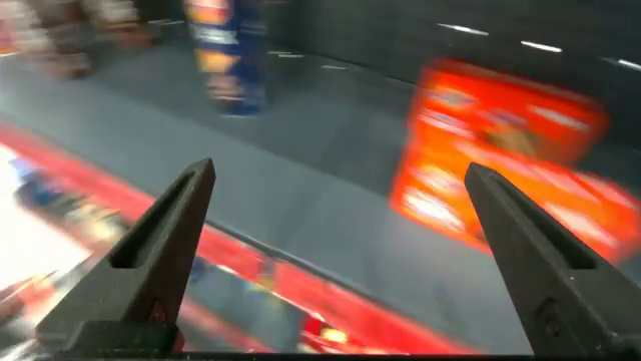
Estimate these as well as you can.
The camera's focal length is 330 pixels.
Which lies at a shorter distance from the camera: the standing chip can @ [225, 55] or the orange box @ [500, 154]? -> The orange box.
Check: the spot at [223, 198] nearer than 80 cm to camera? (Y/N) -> Y.
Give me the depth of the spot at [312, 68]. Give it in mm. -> 528 mm.
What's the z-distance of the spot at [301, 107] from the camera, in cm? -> 48.1 cm.
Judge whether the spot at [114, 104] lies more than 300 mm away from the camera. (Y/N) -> Y.
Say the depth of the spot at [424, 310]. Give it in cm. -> 30.3 cm.
